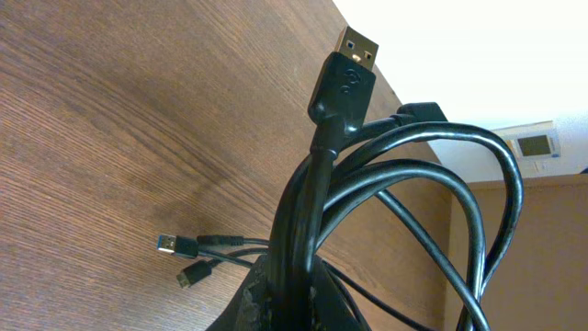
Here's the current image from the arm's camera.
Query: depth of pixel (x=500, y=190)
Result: 34.2 in.
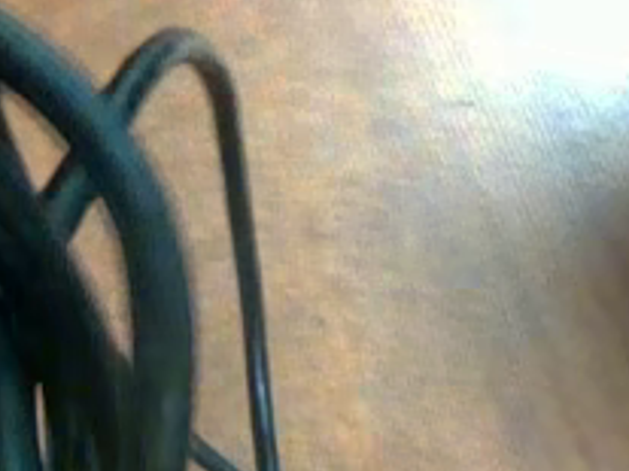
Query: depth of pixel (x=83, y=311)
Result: 3.6 in.
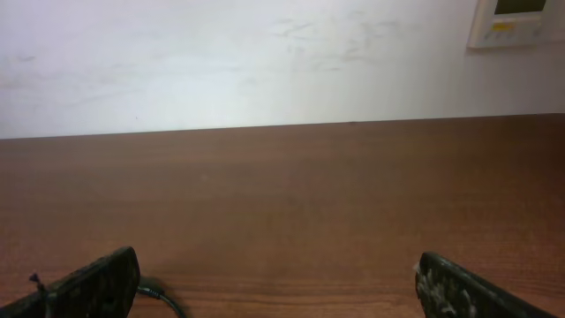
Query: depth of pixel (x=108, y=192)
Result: 17.5 in.
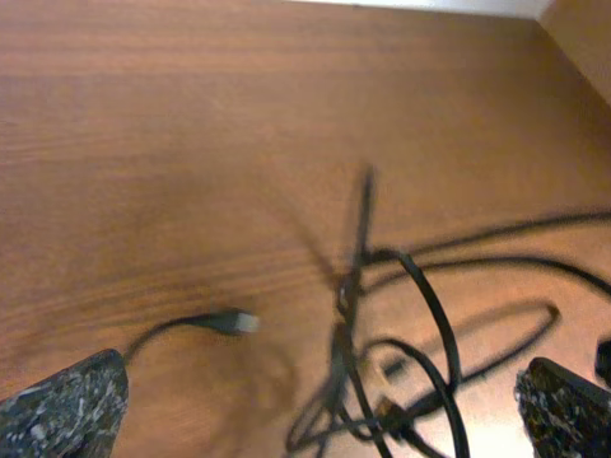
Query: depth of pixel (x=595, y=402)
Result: 2.7 in.
